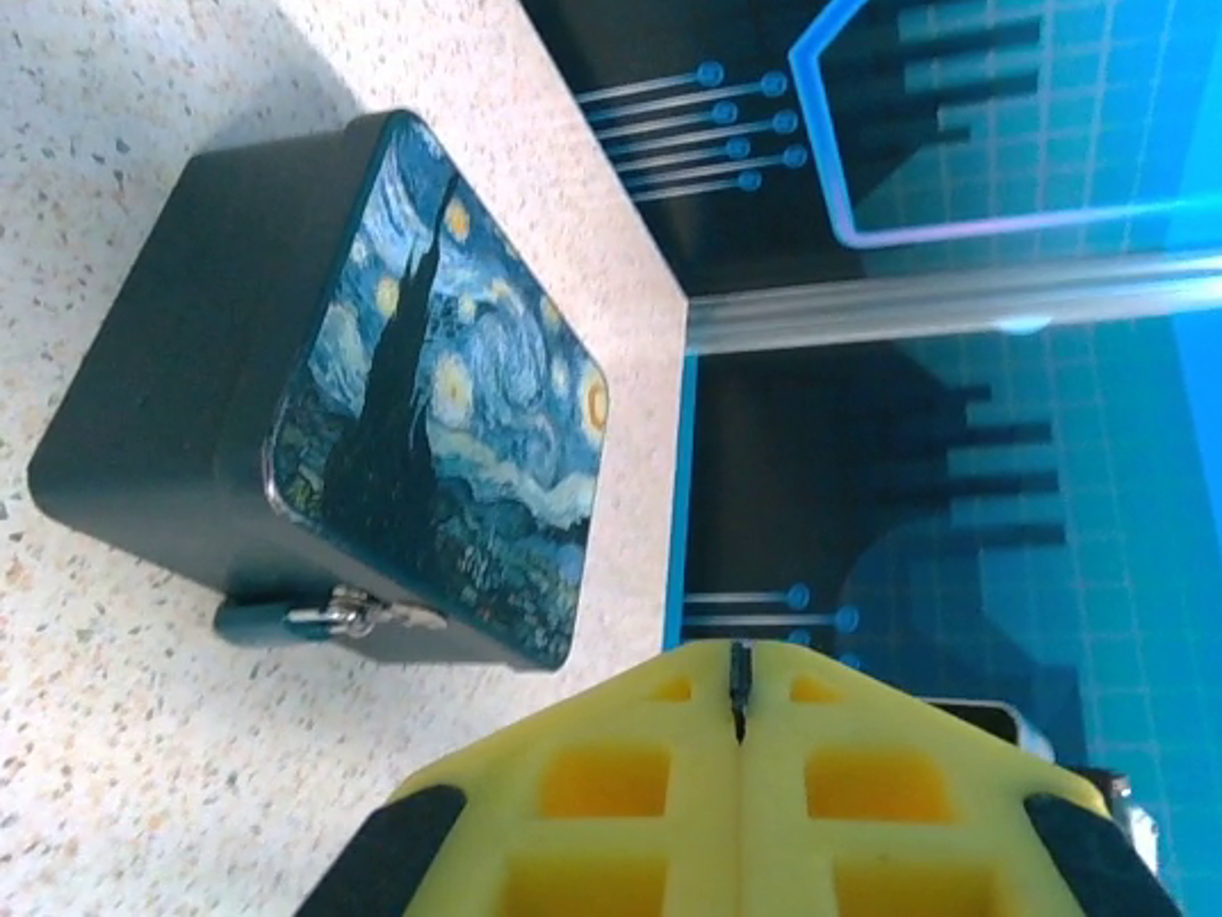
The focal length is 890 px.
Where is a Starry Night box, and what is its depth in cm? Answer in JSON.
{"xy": [436, 404], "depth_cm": 26.4}
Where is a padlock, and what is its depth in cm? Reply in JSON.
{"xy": [327, 617], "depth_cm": 26.5}
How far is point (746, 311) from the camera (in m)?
0.824
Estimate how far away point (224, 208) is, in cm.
25.5
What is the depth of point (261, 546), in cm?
22.4
